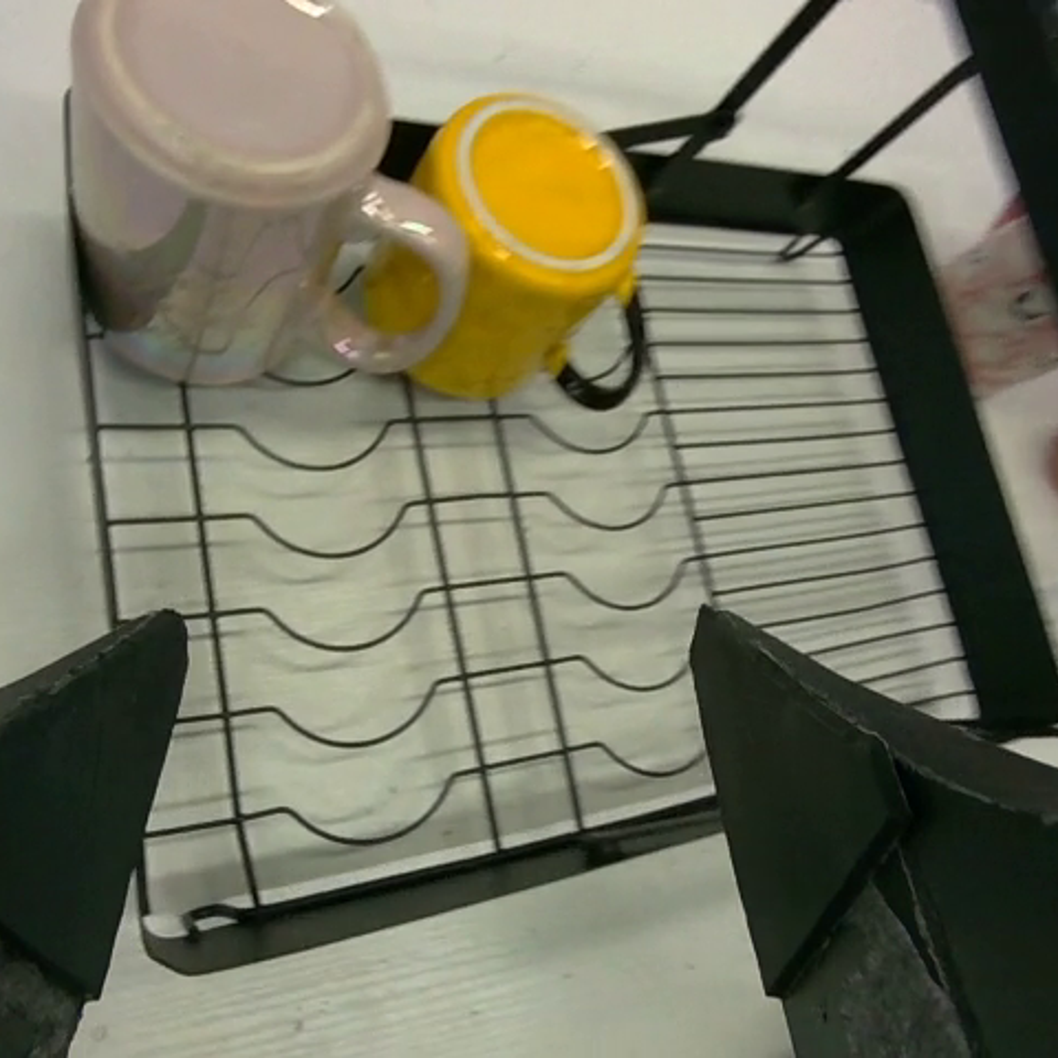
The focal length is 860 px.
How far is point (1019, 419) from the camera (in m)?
0.54
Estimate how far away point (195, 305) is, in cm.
27.2
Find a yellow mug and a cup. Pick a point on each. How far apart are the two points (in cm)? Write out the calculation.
Yellow mug: pixel (541, 192), depth ≈ 29.7 cm
Cup: pixel (228, 122), depth ≈ 22.1 cm
Difference in the image plane ≈ 8.7 cm
Depth difference = 29.7 - 22.1 = 7.6 cm
Distance = √(difference in the image plane² + depth difference²) = √(8.7² + 7.6²) = 11.6 cm
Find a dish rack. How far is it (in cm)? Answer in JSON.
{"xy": [437, 596], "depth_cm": 35.8}
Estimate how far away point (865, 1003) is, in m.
0.09
